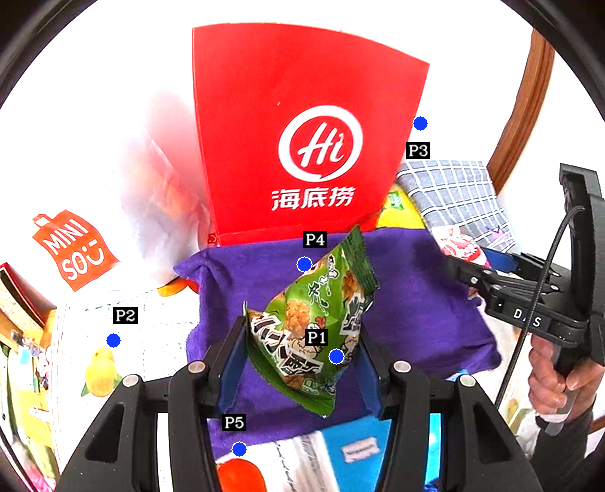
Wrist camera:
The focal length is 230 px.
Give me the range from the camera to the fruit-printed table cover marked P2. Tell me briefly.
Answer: That's 8.0 inches.
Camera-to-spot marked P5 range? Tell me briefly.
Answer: Maybe 6.2 inches.
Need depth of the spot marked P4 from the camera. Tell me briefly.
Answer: It's roughly 11.5 inches from the lens.
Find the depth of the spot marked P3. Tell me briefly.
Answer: I'd say 12.5 inches.
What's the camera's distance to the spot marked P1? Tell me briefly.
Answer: Roughly 3.8 inches from the viewpoint.
